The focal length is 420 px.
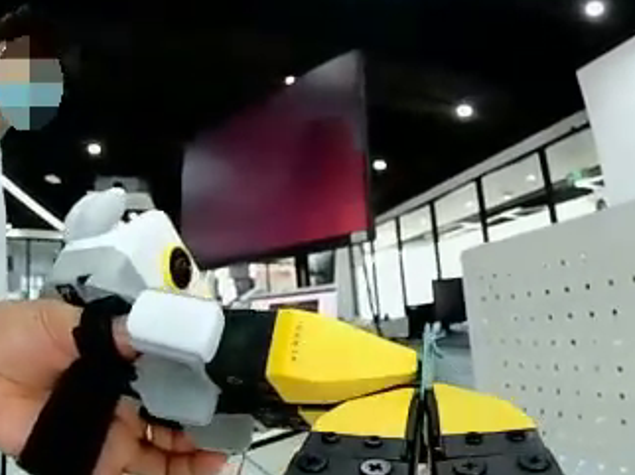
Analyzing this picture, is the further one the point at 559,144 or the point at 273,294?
the point at 559,144

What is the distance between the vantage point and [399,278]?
5.608 metres

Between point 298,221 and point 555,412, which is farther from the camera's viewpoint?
point 298,221

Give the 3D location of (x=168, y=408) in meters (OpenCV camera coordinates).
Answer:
(-0.054, 0.059, 0.130)

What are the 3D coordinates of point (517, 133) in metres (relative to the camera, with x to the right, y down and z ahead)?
(2.053, -1.082, 3.863)

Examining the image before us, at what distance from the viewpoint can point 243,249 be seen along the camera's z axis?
0.868 metres

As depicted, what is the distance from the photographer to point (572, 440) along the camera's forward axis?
0.316m

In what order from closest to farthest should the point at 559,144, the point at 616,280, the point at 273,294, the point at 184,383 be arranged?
the point at 184,383 → the point at 616,280 → the point at 273,294 → the point at 559,144

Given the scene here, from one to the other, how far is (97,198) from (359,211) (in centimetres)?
50.4

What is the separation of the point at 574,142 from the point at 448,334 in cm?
220.6

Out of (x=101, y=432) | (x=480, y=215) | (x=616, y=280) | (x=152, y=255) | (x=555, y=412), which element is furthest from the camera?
(x=480, y=215)

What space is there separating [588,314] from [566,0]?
2.941m

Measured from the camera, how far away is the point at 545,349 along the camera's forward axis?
0.359 m

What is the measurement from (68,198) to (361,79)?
17.286 ft

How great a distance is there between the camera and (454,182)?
194.58 inches

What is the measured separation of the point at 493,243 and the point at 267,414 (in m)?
0.364

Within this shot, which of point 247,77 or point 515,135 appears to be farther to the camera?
point 515,135

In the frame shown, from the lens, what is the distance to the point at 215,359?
0.129m

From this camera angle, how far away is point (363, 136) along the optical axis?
2.232ft

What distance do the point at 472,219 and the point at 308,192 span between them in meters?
4.337

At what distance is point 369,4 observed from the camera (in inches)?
96.85

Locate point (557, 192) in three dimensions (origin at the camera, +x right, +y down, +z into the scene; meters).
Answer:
(2.284, -0.412, 3.512)

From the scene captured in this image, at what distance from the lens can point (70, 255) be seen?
0.177 m
